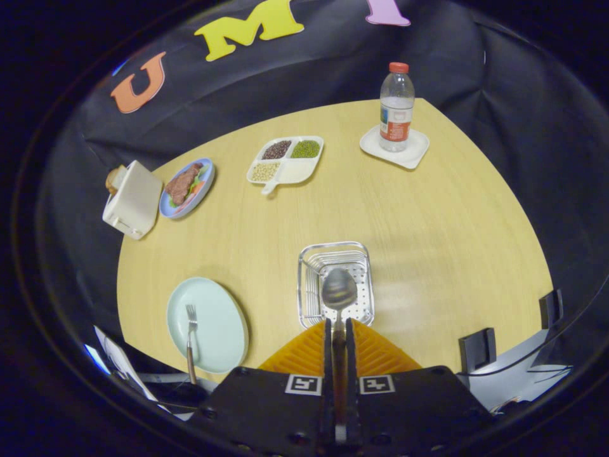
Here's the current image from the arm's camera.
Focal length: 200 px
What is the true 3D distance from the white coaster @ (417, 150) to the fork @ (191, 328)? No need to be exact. 61 cm
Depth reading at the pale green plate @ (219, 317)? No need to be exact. 30 cm
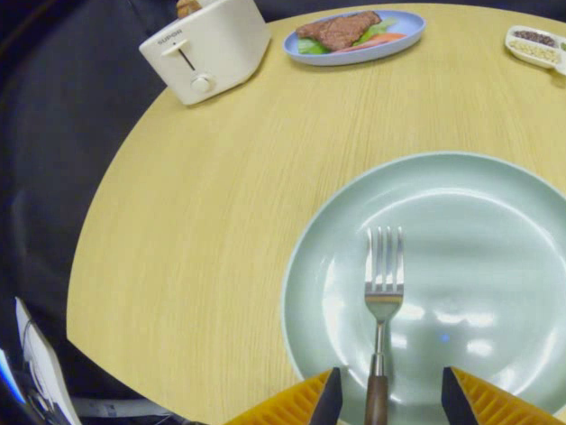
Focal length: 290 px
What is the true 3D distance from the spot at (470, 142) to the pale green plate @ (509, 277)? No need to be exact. 14 cm
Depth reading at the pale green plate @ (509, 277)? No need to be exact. 13 cm
